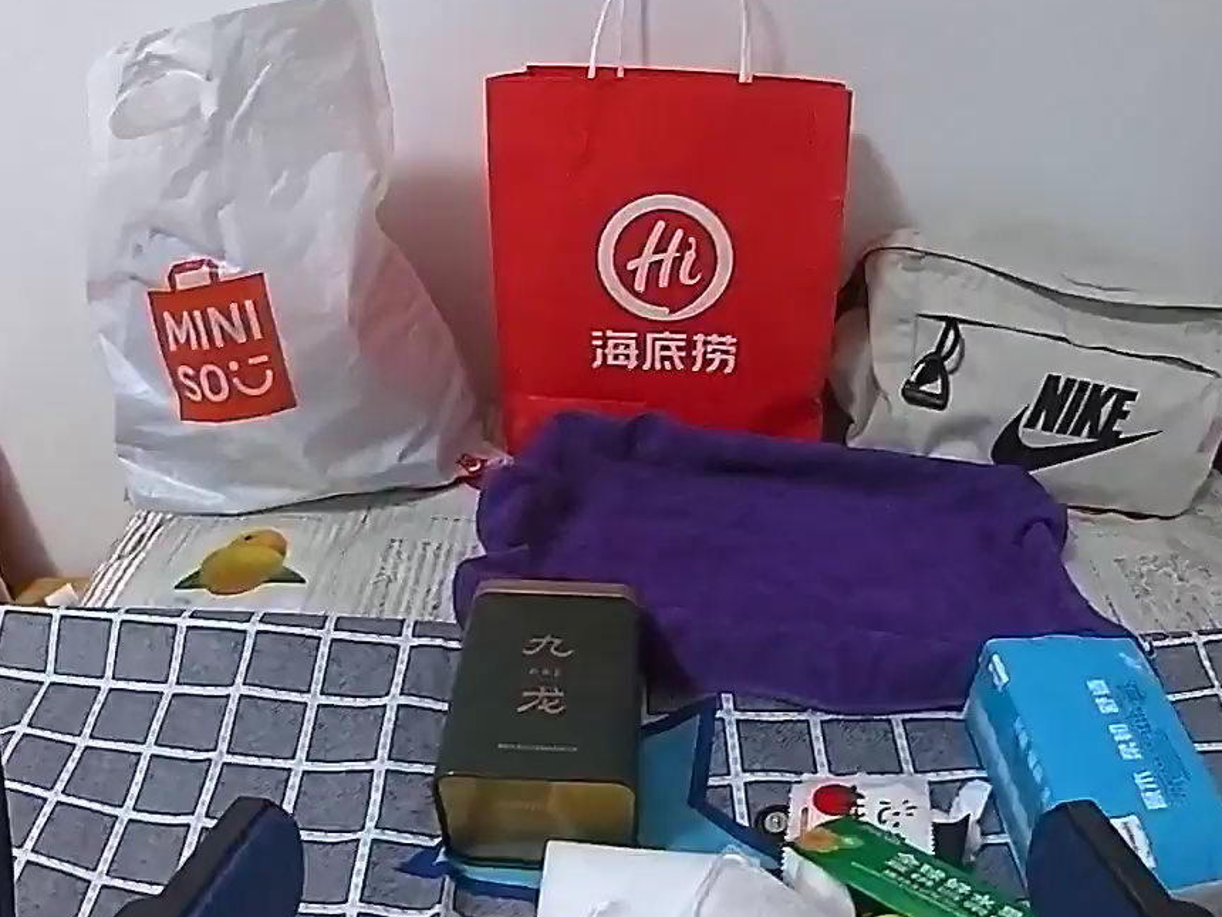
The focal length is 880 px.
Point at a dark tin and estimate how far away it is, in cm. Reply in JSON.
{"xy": [543, 710], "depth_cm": 34.5}
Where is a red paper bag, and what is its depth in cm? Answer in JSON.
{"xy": [668, 255], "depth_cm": 53.6}
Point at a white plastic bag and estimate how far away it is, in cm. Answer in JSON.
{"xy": [242, 269], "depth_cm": 43.4}
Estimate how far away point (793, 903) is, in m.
0.272
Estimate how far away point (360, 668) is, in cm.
42.9
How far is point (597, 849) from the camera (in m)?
0.323
